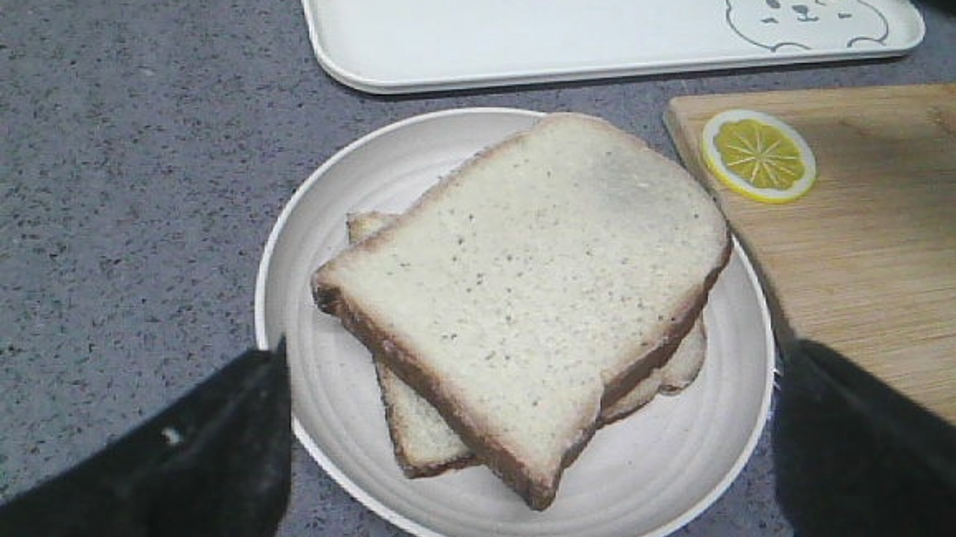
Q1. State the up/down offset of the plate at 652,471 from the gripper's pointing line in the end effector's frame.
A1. Down: 12.4 cm

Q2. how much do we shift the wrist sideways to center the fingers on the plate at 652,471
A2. Right: 4.7 cm

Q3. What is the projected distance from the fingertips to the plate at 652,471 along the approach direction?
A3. Approximately 15.1 cm

